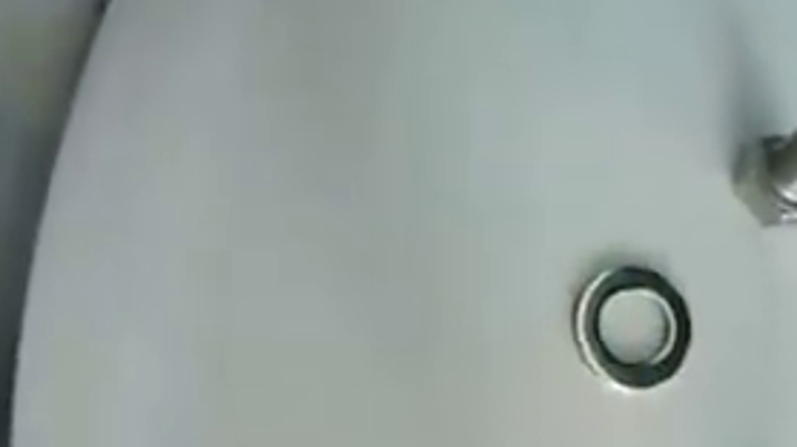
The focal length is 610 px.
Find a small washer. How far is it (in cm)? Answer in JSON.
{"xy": [635, 373], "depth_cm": 16.2}
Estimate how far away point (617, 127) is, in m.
0.18
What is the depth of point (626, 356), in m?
0.17
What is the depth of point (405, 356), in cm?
16.4
